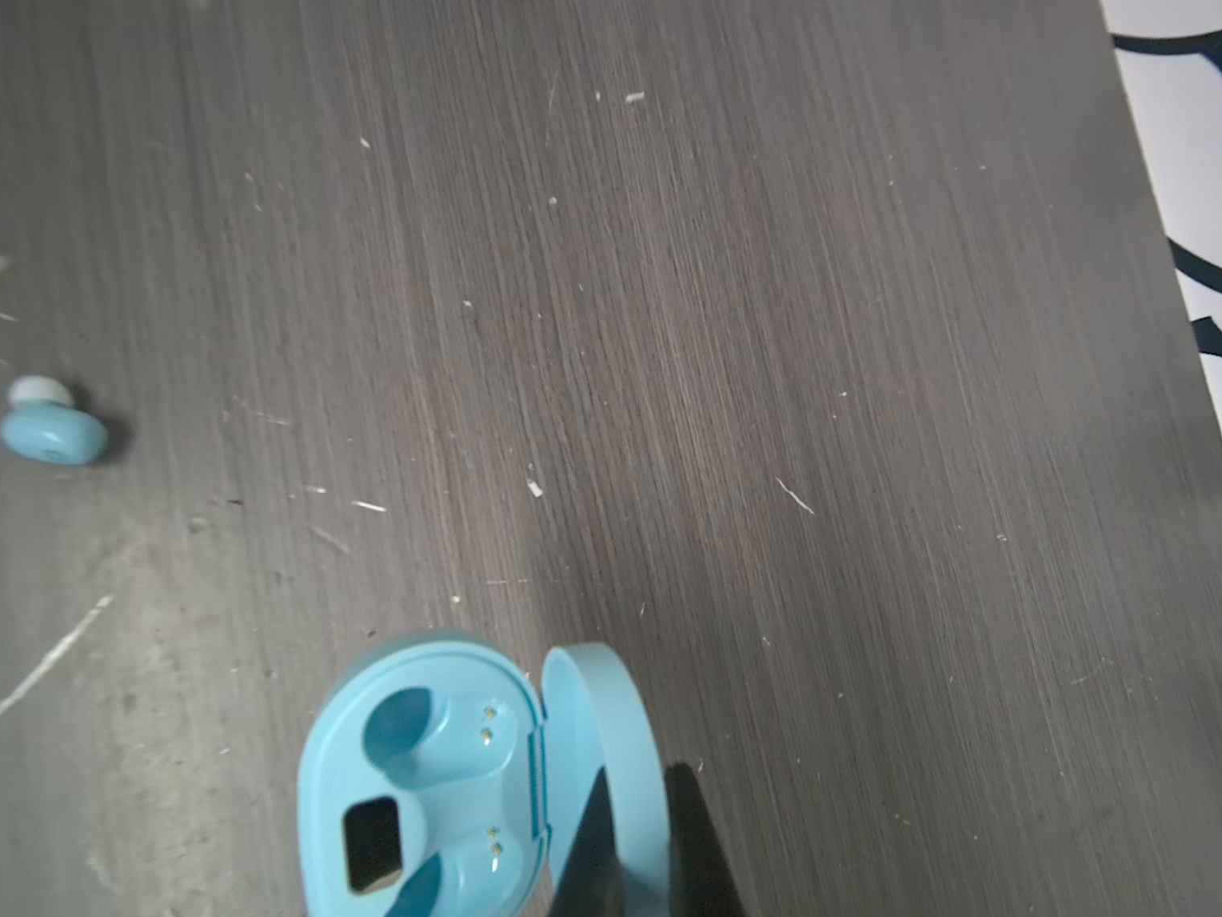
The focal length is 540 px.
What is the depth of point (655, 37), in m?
0.261
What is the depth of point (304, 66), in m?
0.206
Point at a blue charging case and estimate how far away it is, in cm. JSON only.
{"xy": [453, 768], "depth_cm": 10.3}
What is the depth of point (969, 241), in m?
0.312
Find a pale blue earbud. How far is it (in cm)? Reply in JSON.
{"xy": [48, 431], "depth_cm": 15.4}
